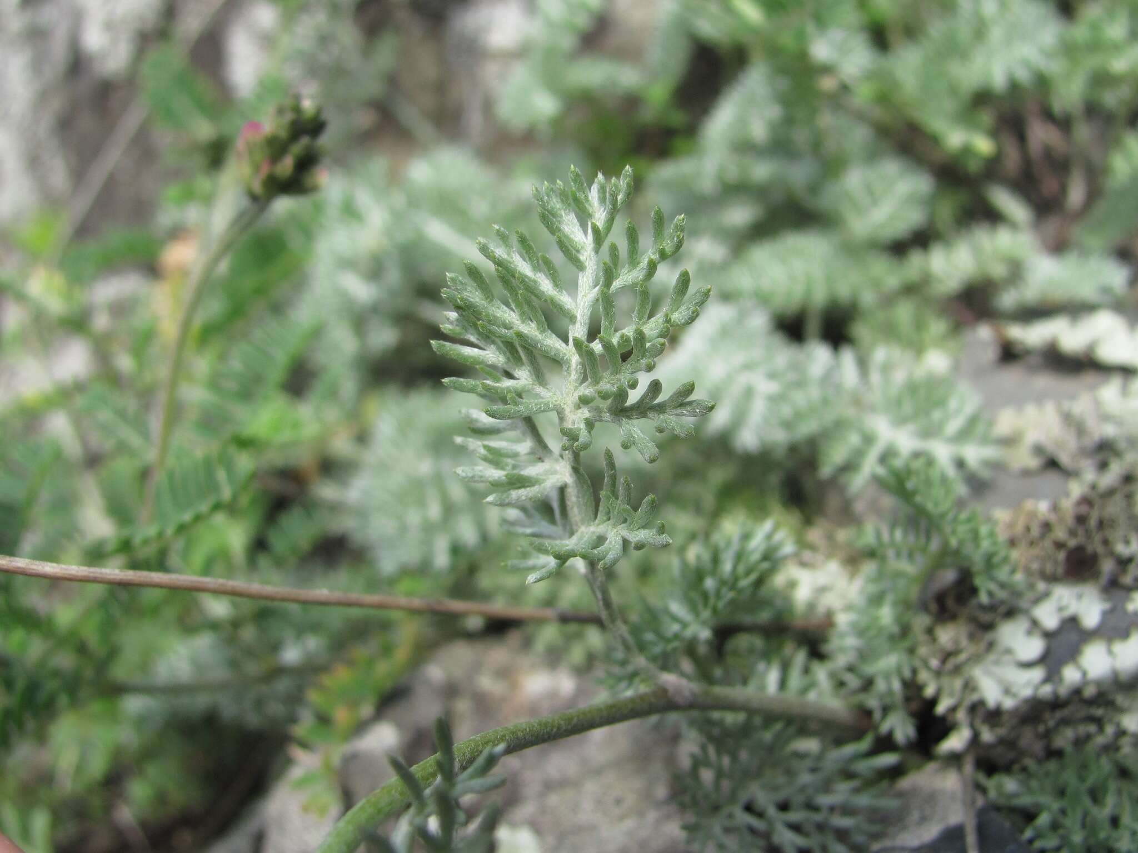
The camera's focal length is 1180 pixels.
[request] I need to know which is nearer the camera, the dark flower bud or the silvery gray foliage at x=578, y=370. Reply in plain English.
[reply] The silvery gray foliage, I think.
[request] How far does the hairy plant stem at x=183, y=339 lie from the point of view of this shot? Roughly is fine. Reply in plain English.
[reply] The camera is 0.15 metres from the hairy plant stem at x=183, y=339.
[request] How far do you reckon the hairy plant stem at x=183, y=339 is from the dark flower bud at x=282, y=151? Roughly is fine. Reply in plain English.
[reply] Close to 0.03 metres.
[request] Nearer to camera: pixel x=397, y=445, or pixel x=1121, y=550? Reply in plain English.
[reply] Pixel x=1121, y=550 is closer to the camera.
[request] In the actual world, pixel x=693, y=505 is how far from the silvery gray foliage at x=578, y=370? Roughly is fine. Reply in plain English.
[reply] It comes to 0.07 metres.
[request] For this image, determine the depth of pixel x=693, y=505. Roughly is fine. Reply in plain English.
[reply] Approximately 0.17 metres.
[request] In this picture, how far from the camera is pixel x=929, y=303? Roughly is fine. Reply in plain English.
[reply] 0.18 metres from the camera.
